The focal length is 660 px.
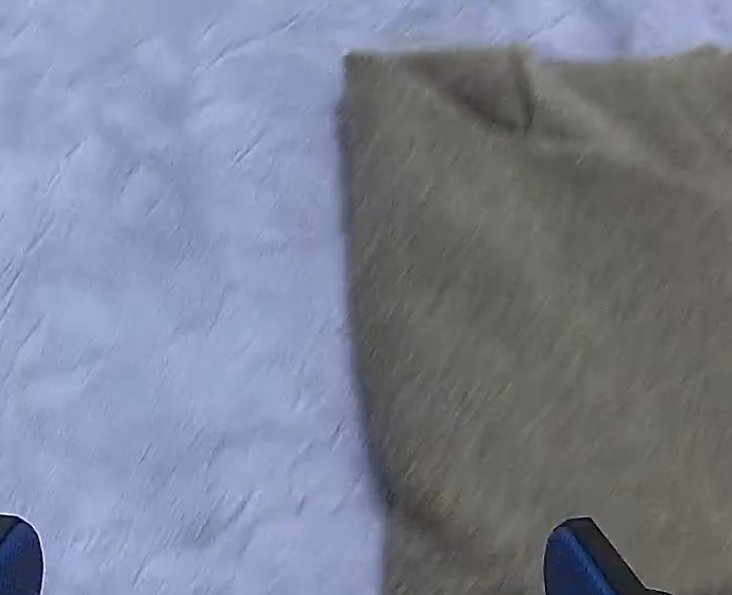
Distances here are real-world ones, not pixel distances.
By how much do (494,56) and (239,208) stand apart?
96 mm

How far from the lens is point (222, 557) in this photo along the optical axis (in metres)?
0.148

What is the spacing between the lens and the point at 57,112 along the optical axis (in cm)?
20.7

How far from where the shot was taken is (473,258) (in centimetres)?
17.0

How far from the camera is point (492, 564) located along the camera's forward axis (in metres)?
0.138

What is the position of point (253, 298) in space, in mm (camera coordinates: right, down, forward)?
(-32, 0, 182)

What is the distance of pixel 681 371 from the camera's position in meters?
0.163

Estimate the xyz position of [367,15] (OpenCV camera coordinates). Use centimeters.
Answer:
(0.3, -10.7, 23.3)

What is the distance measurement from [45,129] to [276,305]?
0.354ft

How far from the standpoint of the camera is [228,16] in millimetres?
229

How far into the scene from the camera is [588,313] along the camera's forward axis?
168 millimetres

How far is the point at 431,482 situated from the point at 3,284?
139mm

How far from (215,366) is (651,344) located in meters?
0.119

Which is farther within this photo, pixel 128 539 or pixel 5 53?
pixel 5 53

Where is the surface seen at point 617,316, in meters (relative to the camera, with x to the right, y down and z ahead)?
(0.068, 0.004, 0.168)

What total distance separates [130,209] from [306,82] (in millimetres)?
75

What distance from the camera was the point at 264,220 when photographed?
0.193 m

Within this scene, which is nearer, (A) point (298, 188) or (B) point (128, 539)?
(B) point (128, 539)

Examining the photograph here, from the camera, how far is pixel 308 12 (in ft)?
0.760

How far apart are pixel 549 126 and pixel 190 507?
0.494 feet

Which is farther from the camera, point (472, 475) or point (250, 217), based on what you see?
point (250, 217)
